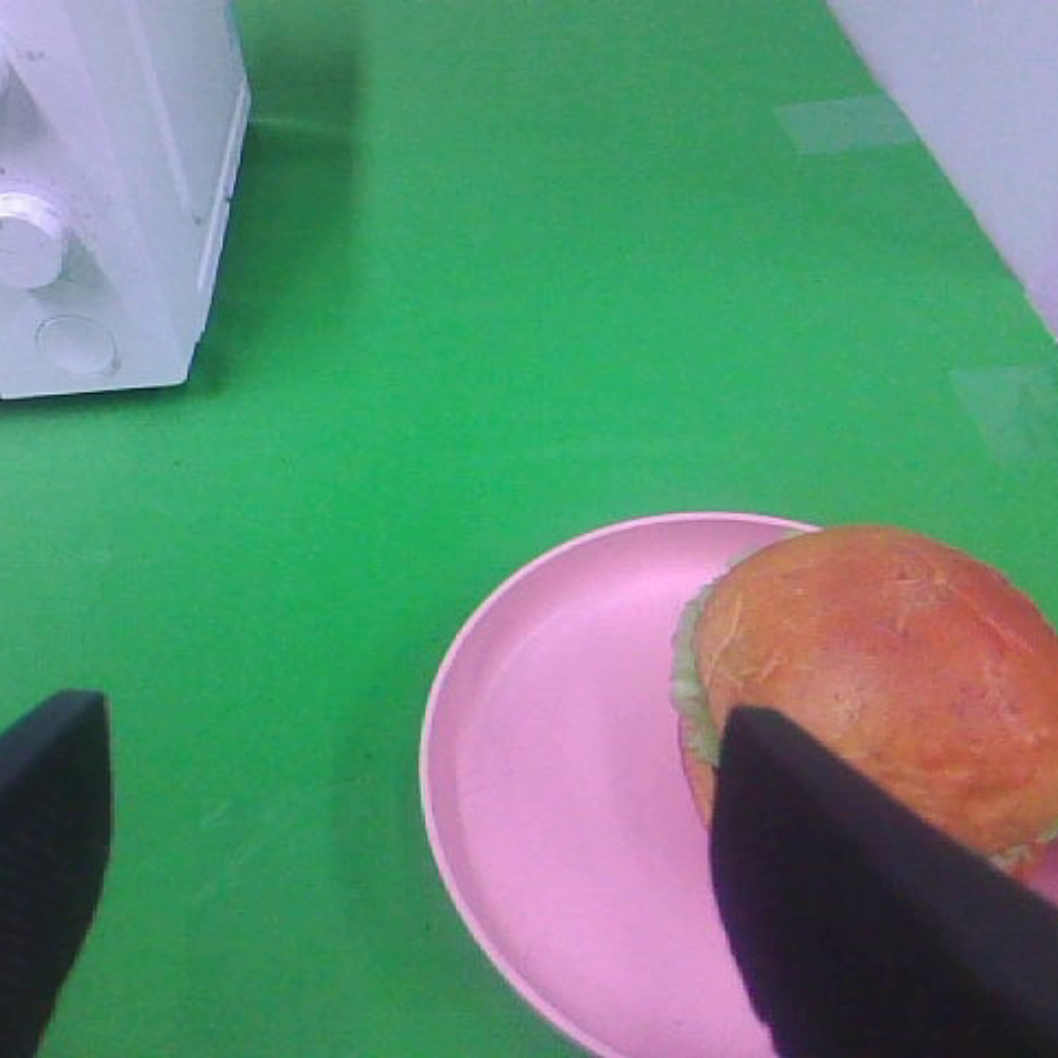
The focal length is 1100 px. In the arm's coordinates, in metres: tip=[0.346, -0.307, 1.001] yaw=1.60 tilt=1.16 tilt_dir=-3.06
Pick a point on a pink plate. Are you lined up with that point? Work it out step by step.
Pink plate: at (576, 772)
Where the gripper would land if lowered straight down: below the image
Gap right in the image ≈ 0.036 m
Gap up in the image ≈ 0.138 m
Image right, in the arm's axes = (cos(yaw), sin(yaw)) = (cos(1.60), sin(1.60)) = (-0.029, 1.000)
Image up, in the arm's axes = (-sin(yaw), cos(yaw)) = (-1.000, -0.029)
Move = gap right × image right + gap up × image up = 0.036 × (-0.029, 1.000) + 0.138 × (-1.000, -0.029) = (-0.139, 0.032) m
Goal = tip + move = (0.346, -0.307) + (-0.139, 0.032) = (0.207, -0.275) m
Length of the move = √((-0.139)² + 0.032²) = 0.143 m
Lined up (within 0.02 m)? 0.143 ≥ 0.02, so no
